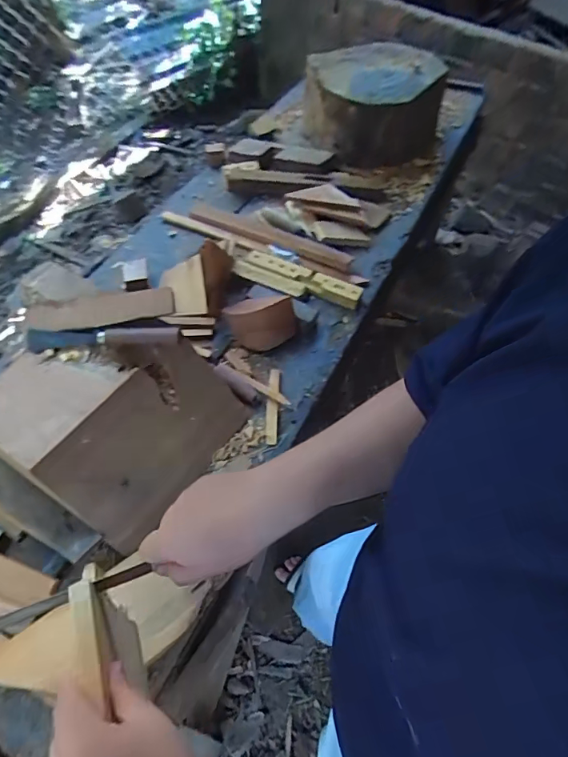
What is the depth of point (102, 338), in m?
0.75
